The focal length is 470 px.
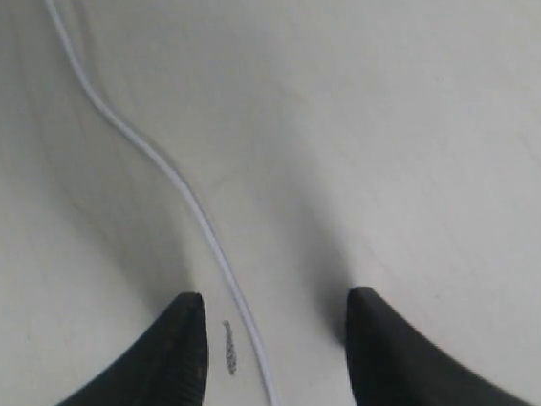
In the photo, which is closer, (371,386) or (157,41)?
(371,386)

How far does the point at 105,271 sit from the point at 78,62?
61 mm

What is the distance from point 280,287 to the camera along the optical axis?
0.133 meters

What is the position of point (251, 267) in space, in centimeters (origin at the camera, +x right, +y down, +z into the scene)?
(-0.5, 1.8, 13.3)

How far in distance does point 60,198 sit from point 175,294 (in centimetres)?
4.3

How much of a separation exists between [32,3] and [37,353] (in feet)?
0.332

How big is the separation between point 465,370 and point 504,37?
0.102 m

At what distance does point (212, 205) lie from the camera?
135 millimetres

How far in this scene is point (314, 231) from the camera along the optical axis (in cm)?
13.4

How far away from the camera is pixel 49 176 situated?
13.5 cm

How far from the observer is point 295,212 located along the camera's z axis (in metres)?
0.134

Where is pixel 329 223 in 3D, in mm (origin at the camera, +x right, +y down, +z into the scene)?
(17, 6, 134)

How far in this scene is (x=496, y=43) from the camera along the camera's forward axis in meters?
0.138

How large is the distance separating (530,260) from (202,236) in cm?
9.2

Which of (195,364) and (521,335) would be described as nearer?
(195,364)

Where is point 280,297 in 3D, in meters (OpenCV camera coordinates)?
(0.003, 0.027, 0.133)

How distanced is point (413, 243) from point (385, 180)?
19mm

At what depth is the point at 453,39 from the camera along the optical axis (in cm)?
13.8

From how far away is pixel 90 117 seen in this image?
0.137m

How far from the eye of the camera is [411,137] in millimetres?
136

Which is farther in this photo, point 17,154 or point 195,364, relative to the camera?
point 17,154
